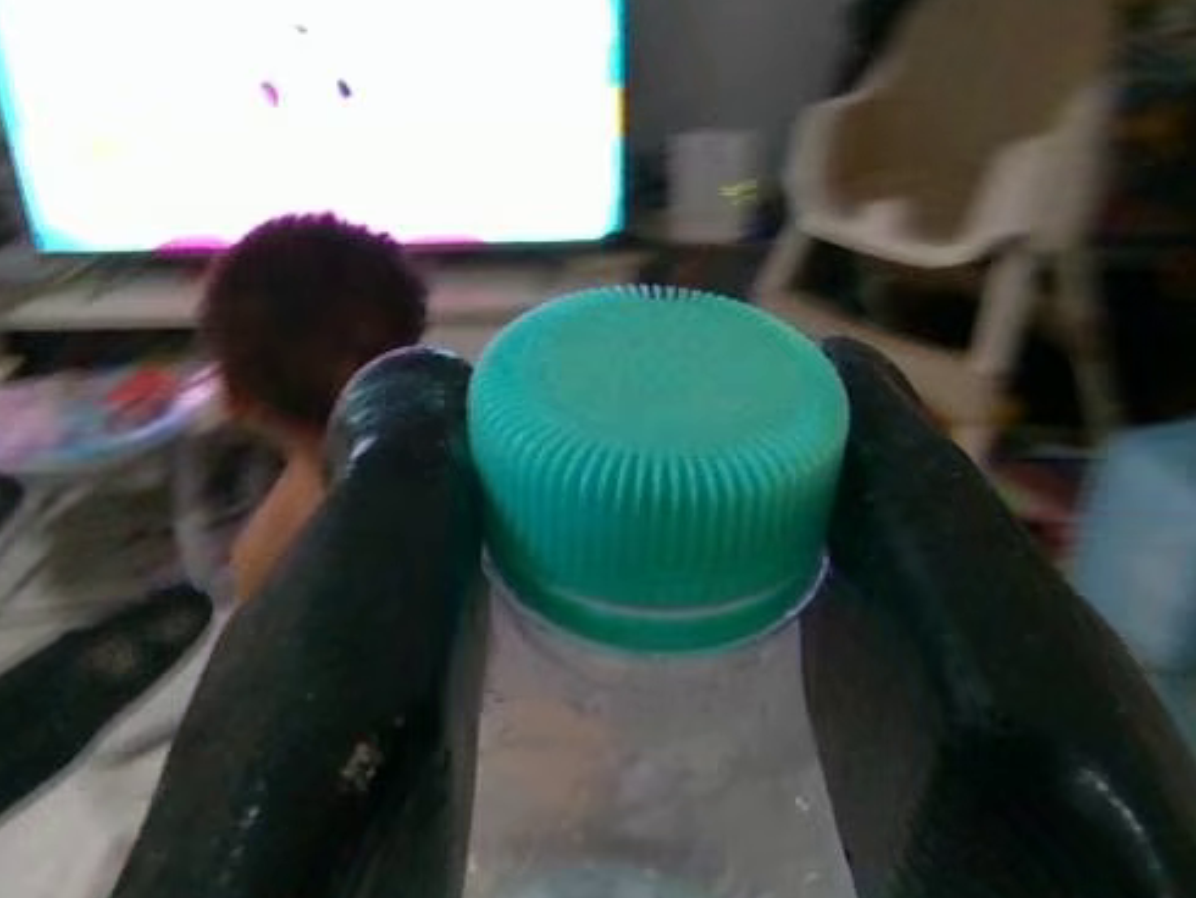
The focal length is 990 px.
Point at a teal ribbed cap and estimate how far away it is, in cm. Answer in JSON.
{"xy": [662, 428], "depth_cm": 7.2}
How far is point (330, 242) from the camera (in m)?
0.767
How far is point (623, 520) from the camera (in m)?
0.069
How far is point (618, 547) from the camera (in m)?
0.070
